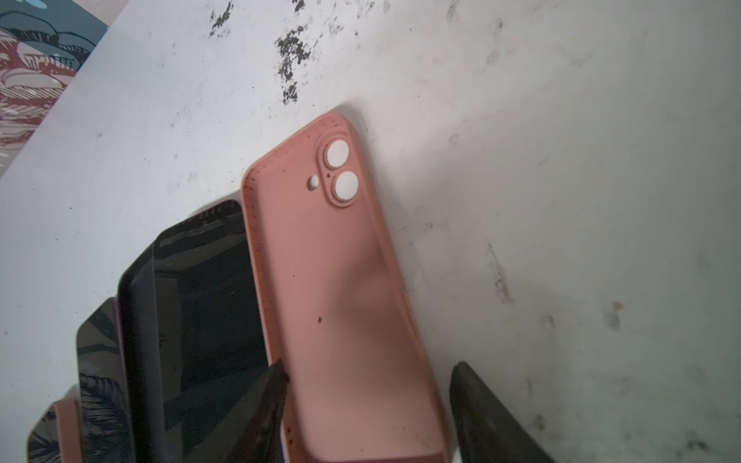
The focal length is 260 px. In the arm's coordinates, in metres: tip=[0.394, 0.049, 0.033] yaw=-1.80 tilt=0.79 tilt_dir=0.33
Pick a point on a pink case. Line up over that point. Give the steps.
Pink case: pixel (340, 300)
Going straight down, the gripper lands at: (384, 363)
Offset right in the image ≈ -0.021 m
Offset up in the image ≈ 0.023 m
Image right, in the arm's axes = (cos(yaw), sin(yaw)) = (cos(-1.80), sin(-1.80)) = (-0.227, -0.974)
Image up, in the arm's axes = (-sin(yaw), cos(yaw)) = (0.974, -0.227)
Move = offset right · image right + offset up · image up = -0.021 · (-0.227, -0.974) + 0.023 · (0.974, -0.227) = (0.027, 0.015) m
New position = tip + move = (0.394, 0.049) + (0.027, 0.015) = (0.421, 0.064) m
Length of the move = √(0.027² + 0.015²) = 0.031 m
Already lined up (within 0.02 m)? 0.031 ≥ 0.02, so no
